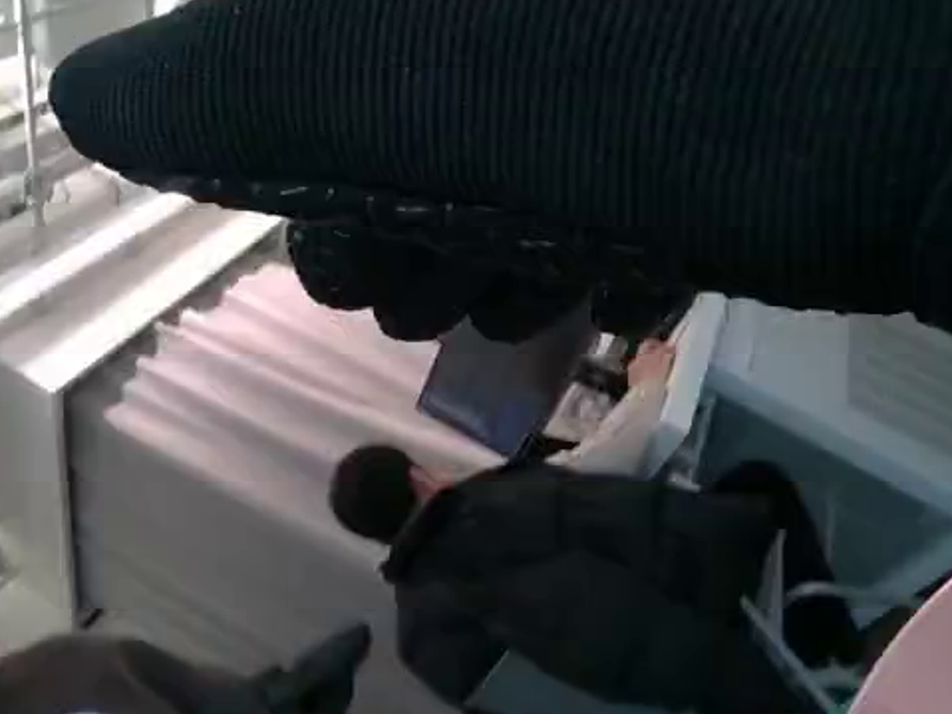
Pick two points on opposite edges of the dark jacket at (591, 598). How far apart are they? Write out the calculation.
Physical size ≈ 31.0 cm
Opposite edges: (586, 689), (599, 476)
Size in pixels = √((599 − 586)² + (689 − 476)²) = 213 px
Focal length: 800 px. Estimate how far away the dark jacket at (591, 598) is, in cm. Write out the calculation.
Depth = focal length × physical size / size in pixels = 800 × 31.0 / 213 = 116.4 cm
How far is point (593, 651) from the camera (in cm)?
112.7
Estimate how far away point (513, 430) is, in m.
2.031
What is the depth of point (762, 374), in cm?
154.3
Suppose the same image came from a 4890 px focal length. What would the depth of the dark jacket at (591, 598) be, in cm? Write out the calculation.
Depth = focal length × physical size / size in pixels = 4890 × 31.0 / 213 = 711.7 cm
